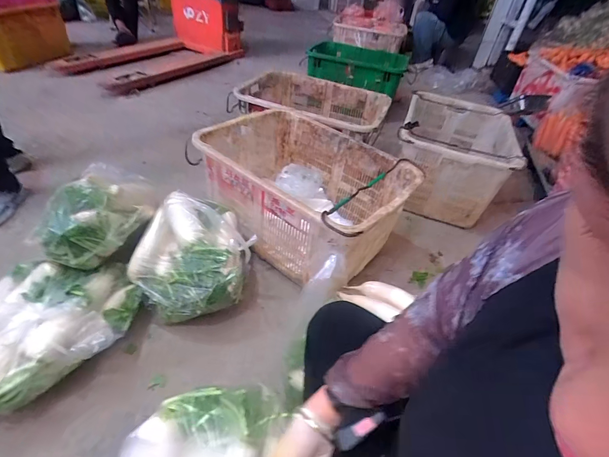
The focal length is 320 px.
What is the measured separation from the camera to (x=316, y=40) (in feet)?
7.612

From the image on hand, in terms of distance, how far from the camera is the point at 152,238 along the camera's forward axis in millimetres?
885

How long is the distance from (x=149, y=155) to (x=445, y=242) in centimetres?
136.0

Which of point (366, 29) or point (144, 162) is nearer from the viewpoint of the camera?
point (144, 162)

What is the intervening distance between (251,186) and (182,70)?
1.398 meters

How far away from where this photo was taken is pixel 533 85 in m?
1.798

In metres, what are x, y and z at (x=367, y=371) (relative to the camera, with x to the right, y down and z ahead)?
(0.087, 0.196, 0.434)

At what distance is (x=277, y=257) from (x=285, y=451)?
67.4cm

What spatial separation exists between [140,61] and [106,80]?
0.230 metres

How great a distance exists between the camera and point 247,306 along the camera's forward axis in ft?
3.200

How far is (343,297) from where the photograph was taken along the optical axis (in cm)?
93.0

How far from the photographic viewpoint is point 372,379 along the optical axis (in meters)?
0.429

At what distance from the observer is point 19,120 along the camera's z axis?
138.8 centimetres

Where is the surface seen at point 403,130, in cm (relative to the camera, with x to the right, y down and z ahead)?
(38.3, -38.1, 122.5)

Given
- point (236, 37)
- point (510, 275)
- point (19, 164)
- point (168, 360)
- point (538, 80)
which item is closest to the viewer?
point (510, 275)

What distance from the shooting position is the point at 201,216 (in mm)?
903

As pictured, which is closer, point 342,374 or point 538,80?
point 342,374

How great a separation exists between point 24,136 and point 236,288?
1.293 meters

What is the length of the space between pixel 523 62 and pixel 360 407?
7.833ft

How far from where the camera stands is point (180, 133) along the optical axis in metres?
1.741

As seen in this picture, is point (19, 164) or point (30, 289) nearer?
point (30, 289)

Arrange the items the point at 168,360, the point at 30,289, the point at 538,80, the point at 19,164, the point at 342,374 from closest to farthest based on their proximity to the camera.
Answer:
the point at 342,374 < the point at 30,289 < the point at 168,360 < the point at 19,164 < the point at 538,80

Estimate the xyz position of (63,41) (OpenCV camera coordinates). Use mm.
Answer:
(-1370, -1062, 1799)
